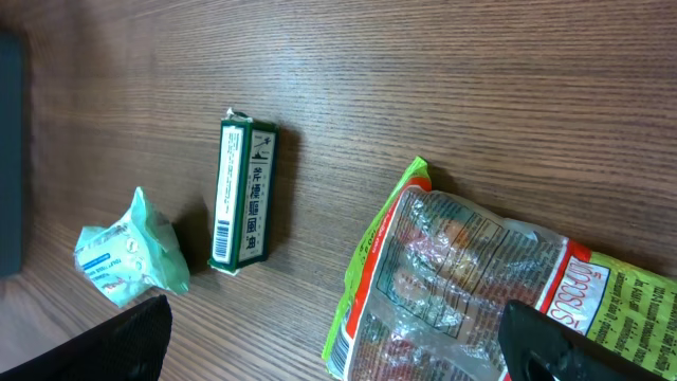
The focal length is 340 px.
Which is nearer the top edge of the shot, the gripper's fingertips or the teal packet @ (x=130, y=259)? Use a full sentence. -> The teal packet @ (x=130, y=259) is closer to the top edge than the gripper's fingertips.
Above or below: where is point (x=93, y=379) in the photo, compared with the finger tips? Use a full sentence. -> Point (x=93, y=379) appears below the finger tips in the photo.
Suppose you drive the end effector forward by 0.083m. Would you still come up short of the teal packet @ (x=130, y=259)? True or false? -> true
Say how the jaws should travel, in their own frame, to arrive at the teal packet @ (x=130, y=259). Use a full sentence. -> The gripper should go 15.0cm to the left, 7.8cm down and 13.2cm forward.
